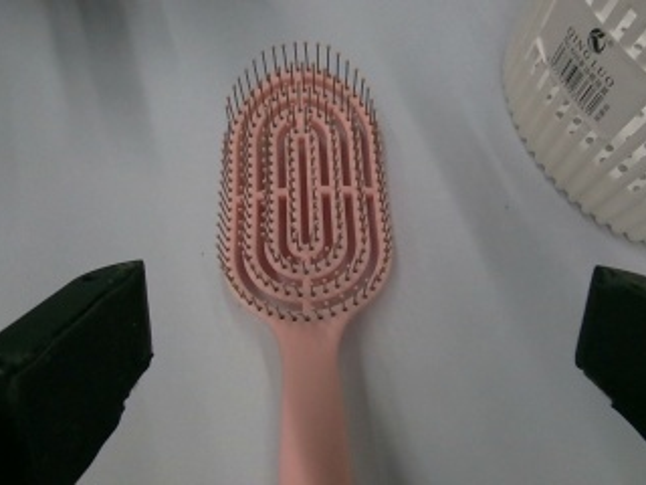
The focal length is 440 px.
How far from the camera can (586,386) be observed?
171mm

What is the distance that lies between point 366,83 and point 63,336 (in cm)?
19.8

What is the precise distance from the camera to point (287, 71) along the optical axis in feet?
0.665

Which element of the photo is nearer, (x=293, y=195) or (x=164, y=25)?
(x=293, y=195)

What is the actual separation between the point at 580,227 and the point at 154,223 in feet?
0.627

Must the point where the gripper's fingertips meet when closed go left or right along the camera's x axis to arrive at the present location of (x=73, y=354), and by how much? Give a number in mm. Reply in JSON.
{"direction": "left", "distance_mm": 44}

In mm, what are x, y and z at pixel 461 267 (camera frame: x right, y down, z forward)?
(59, 11, 190)

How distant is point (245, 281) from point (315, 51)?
0.134 metres

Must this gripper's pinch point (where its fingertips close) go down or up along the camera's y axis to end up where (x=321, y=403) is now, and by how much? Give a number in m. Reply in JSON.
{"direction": "down", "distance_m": 0.048}

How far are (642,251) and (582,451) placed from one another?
89mm

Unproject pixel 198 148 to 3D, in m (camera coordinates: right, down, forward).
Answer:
(-0.061, -0.046, 0.213)

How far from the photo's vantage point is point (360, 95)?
22.3 cm

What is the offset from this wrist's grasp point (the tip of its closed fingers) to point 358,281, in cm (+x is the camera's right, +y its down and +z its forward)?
(0.6, 0.9, 6.2)

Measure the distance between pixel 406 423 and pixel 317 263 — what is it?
0.070 meters

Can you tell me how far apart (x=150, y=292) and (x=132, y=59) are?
0.430ft

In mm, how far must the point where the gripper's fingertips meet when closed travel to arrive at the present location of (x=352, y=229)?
75

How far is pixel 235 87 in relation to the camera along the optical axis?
226 mm

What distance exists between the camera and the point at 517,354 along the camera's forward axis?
17.6 centimetres

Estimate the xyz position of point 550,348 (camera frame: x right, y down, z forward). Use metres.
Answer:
(0.091, 0.043, 0.177)

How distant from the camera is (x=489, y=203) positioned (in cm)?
20.0

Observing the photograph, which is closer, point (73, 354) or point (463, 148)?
point (73, 354)

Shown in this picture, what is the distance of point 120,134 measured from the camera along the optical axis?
0.217 metres

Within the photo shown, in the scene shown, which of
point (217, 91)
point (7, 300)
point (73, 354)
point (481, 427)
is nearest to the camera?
point (73, 354)

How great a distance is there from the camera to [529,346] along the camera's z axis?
17.7 centimetres

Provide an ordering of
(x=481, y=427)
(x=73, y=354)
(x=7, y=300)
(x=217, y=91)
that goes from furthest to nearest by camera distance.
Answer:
(x=217, y=91)
(x=7, y=300)
(x=481, y=427)
(x=73, y=354)

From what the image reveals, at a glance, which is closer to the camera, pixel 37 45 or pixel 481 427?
pixel 481 427

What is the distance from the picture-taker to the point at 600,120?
0.155 m
